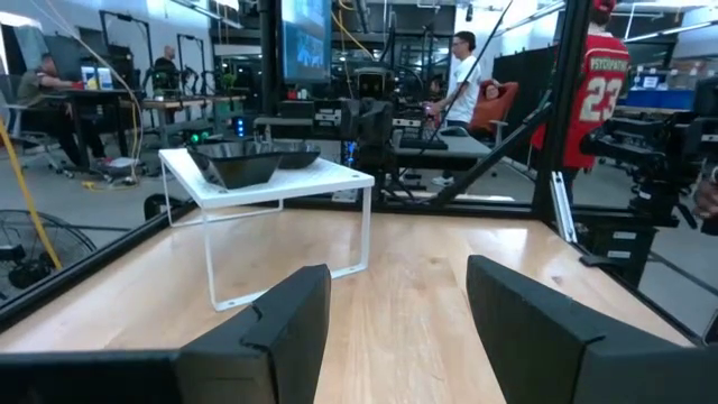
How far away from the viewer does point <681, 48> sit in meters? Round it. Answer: about 3.9 m
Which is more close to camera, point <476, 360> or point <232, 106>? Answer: point <476, 360>
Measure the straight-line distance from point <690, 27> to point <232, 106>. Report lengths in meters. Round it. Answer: about 5.3 m
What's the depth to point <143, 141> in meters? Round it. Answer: about 4.2 m
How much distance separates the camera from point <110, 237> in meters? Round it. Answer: about 2.6 m
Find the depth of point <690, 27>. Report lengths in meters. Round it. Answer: about 3.8 m
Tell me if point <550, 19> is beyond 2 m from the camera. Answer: yes
